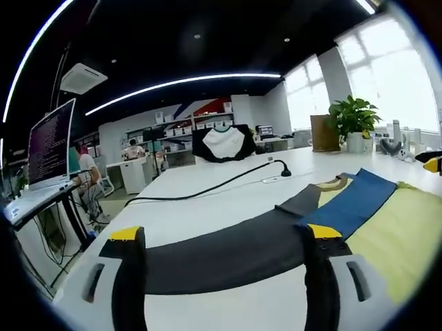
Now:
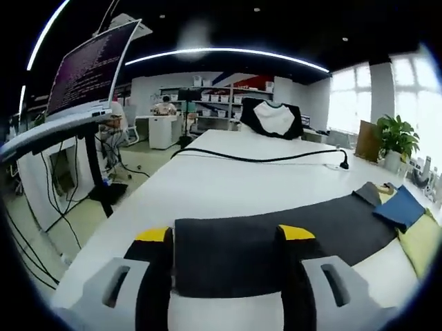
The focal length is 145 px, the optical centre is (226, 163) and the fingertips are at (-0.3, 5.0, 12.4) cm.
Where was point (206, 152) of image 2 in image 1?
[149, 198]
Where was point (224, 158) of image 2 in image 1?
[164, 201]
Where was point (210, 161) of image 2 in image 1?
[154, 206]
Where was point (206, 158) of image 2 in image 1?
[150, 204]
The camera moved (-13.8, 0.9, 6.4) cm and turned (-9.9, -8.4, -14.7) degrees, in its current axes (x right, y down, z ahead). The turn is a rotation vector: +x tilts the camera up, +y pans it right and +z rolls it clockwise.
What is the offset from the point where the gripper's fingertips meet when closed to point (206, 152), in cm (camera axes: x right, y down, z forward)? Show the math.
Same point in image 1: (149, 198)
Lens distortion: too large to triangulate
Estimated depth ≈ 36.5 cm
Right of the camera = (x − centre x) × depth ÷ focal length = (206 − 226) × 36.5 ÷ 145 = -5.0 cm
Down from the camera = (y − centre y) × depth ÷ focal length = (152 − 163) × 36.5 ÷ 145 = -2.8 cm
From the fingertips = (right, down, depth) − fingertips = (-5.0, -2.8, 36.5) − (-0.3, 5.0, 12.4) = (-4.7, -7.8, 24.1) cm
Between the fingers? no
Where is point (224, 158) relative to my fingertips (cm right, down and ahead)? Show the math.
Same point in image 1: (164, 201)
Lens distortion: too large to triangulate
Estimated depth ≈ 36.4 cm
Right of the camera ≈ -0.4 cm
Down from the camera ≈ -1.4 cm
From the fingertips = (right, down, depth) − fingertips = (-0.4, -1.4, 36.4) − (-0.3, 5.0, 12.4) = (-0.1, -6.4, 24.0) cm
Between the fingers? no
